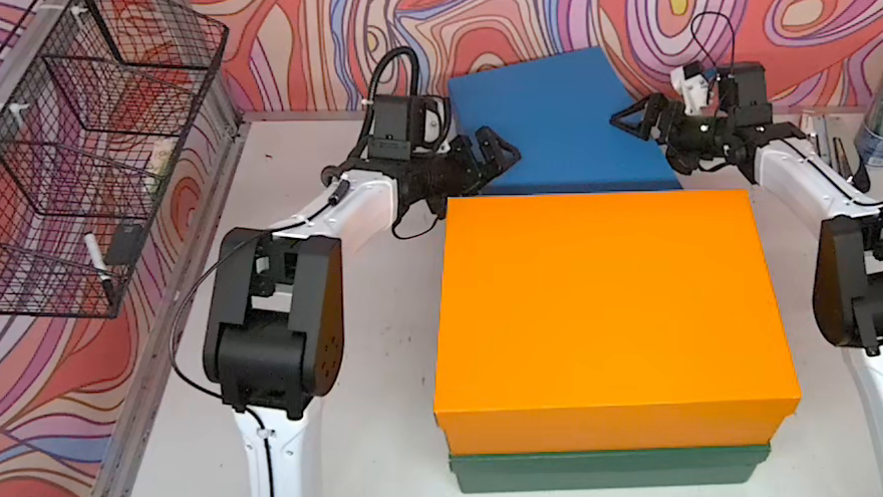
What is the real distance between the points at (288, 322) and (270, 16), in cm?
69.4
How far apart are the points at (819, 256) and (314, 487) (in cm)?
51.3
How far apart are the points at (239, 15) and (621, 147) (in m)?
0.61
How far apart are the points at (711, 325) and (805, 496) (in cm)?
28.6
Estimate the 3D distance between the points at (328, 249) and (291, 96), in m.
0.75
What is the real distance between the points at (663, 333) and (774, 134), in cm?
30.9
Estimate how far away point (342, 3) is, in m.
1.11
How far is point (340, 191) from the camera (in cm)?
69.8
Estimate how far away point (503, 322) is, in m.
0.72
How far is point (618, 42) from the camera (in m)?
1.17
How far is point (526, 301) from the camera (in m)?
0.73
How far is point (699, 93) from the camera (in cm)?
103.8
